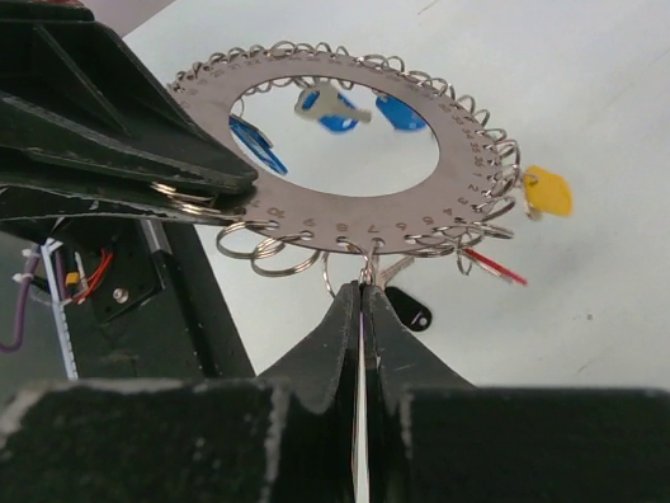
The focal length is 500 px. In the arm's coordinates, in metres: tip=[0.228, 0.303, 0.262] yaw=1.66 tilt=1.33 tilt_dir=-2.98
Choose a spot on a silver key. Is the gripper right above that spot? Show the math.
Silver key: at (328, 104)
Spot straight below the gripper: (460, 394)
Offset right in the picture ~ -0.029 m
Offset up in the picture ~ 0.110 m
Picture right, in the arm's axes = (cos(yaw), sin(yaw)) = (cos(1.66), sin(1.66)) = (-0.089, 0.996)
Picture up, in the arm's axes = (-sin(yaw), cos(yaw)) = (-0.996, -0.089)
Move = offset right * picture right + offset up * picture up = -0.029 * (-0.089, 0.996) + 0.110 * (-0.996, -0.089) = (-0.107, -0.039) m
Target = tip + move = (0.228, 0.303) + (-0.107, -0.039) = (0.121, 0.264) m
Length of the move = sqrt((-0.107)**2 + (-0.039)**2) = 0.114 m
Lined up (within 0.02 m)? 0.114 >= 0.02, so no
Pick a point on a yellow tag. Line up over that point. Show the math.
Yellow tag: at (547, 193)
Spot straight below the gripper: (460, 394)
Offset right in the picture ~ 0.083 m
Offset up in the picture ~ 0.151 m
Picture right, in the arm's axes = (cos(yaw), sin(yaw)) = (cos(1.66), sin(1.66)) = (-0.089, 0.996)
Picture up, in the arm's axes = (-sin(yaw), cos(yaw)) = (-0.996, -0.089)
Move = offset right * picture right + offset up * picture up = 0.083 * (-0.089, 0.996) + 0.151 * (-0.996, -0.089) = (-0.158, 0.069) m
Target = tip + move = (0.228, 0.303) + (-0.158, 0.069) = (0.070, 0.372) m
Length of the move = sqrt((-0.158)**2 + 0.069**2) = 0.172 m
Lined up to begin with (within 0.02 m)? 0.172 >= 0.02, so no
